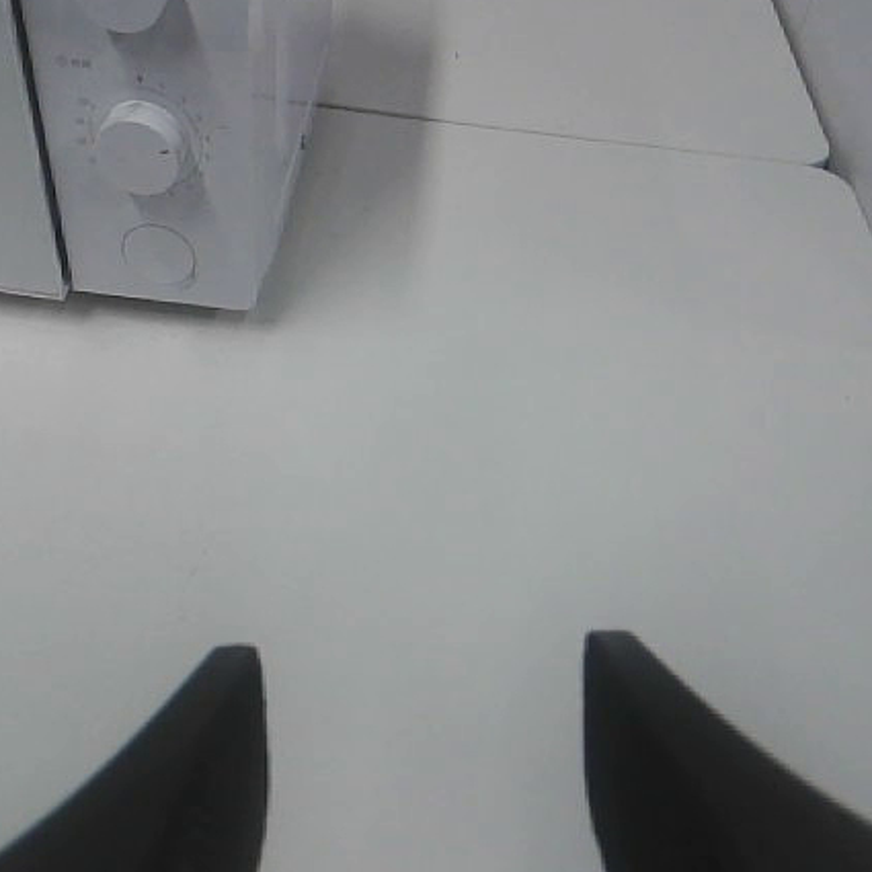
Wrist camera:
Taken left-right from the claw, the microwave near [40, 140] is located 0.158 m left.
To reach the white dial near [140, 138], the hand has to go left.
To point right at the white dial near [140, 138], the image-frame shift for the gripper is up.
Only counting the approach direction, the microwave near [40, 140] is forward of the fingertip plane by 0.380 m.
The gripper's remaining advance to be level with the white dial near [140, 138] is 0.348 m.
